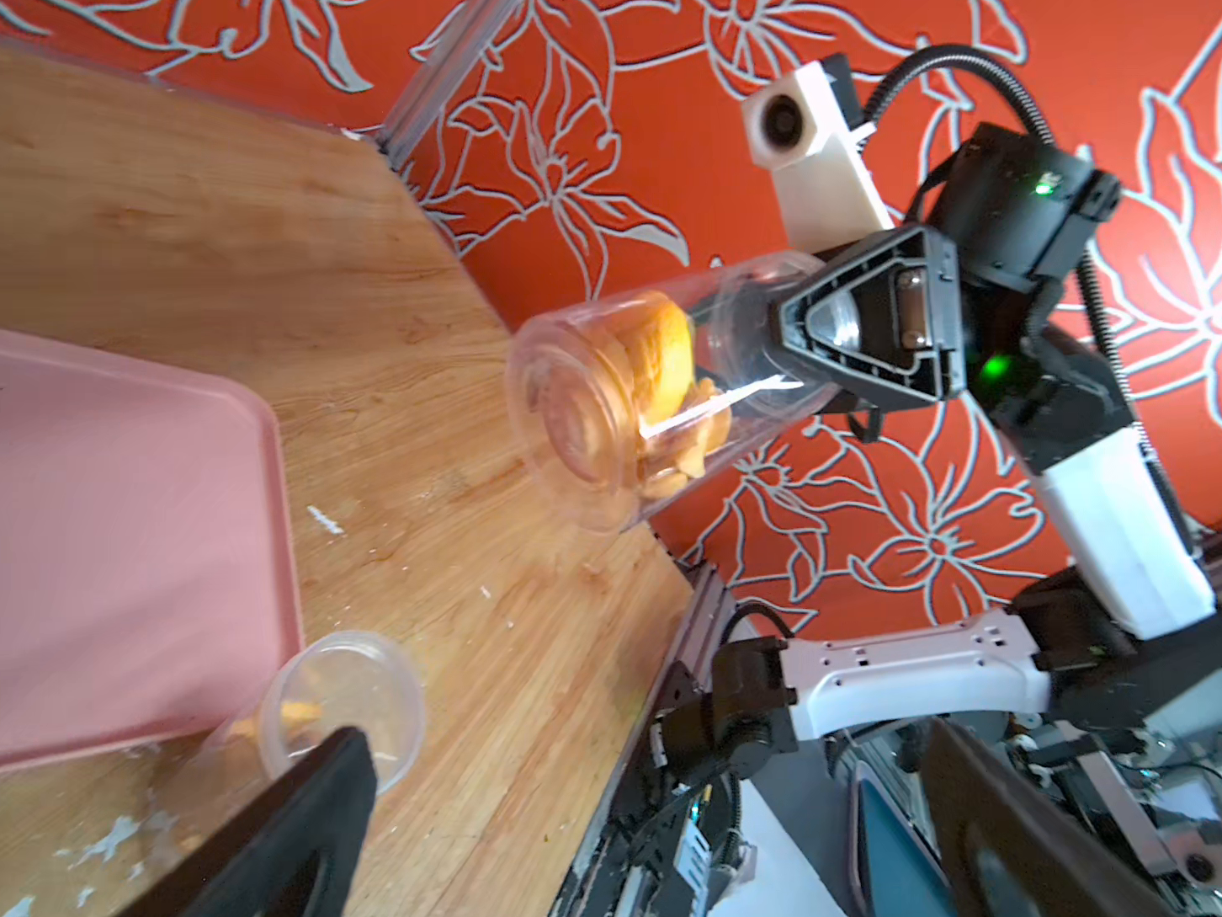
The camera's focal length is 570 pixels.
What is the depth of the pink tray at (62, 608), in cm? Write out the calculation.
True size ≈ 22.1 cm
Opposite edges: (62, 344), (62, 757)
Size in the image = 757 - 344 = 413 px
Distance from the camera = focal length * true size / size in the image = 570 * 22.1 / 413 = 30.5 cm
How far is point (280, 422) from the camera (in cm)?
42.9
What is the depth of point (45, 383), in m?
0.323
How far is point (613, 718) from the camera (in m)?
0.519
